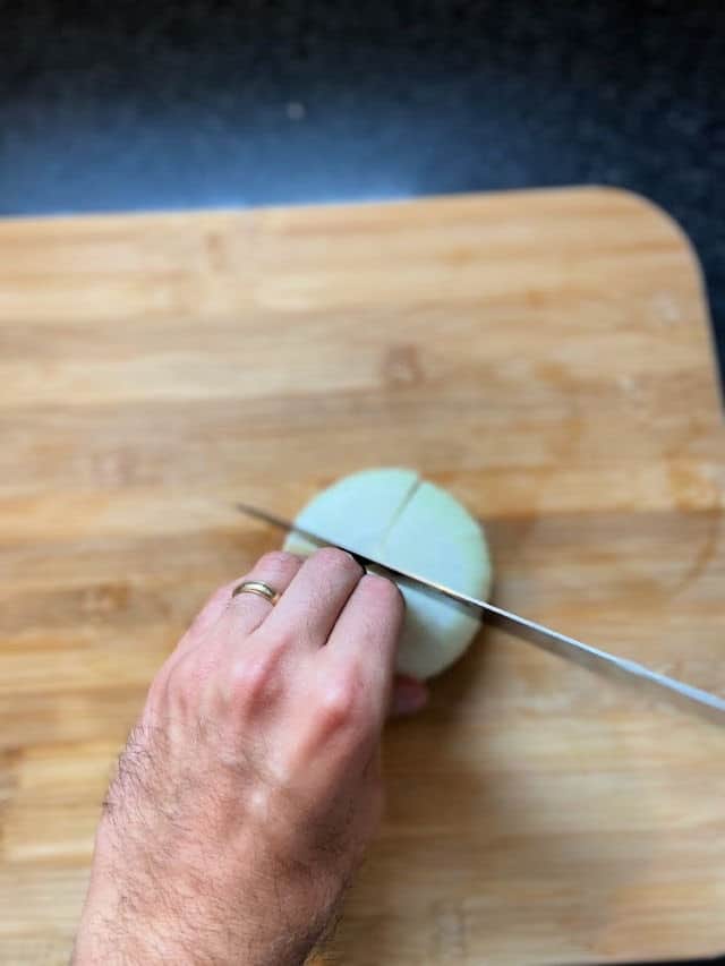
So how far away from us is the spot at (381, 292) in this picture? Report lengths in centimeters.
56.3 cm
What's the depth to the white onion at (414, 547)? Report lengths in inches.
20.0 in
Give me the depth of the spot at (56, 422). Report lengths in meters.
0.552 m
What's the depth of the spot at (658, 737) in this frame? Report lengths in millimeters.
509 mm
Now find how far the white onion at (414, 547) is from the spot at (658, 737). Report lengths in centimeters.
11.9 cm
